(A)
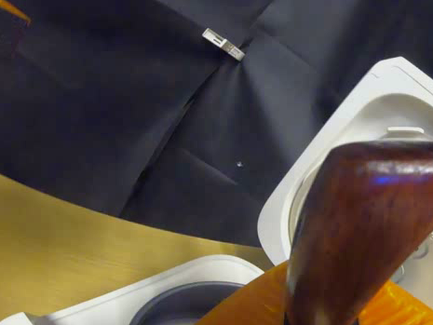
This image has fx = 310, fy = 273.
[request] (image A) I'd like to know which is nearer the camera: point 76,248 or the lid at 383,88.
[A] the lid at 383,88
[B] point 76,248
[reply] [A]
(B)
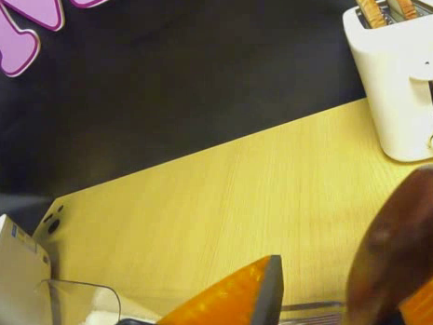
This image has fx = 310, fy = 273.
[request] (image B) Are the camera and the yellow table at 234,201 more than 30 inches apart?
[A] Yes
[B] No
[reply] [B]
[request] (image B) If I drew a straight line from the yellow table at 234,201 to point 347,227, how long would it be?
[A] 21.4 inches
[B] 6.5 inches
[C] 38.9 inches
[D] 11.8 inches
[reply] [B]
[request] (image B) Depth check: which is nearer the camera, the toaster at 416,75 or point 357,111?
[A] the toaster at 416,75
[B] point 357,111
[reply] [A]
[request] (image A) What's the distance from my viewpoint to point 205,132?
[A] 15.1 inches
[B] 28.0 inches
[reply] [B]
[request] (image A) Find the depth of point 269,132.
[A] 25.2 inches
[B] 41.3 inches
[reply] [A]
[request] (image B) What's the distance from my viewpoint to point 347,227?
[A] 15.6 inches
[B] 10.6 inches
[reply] [B]
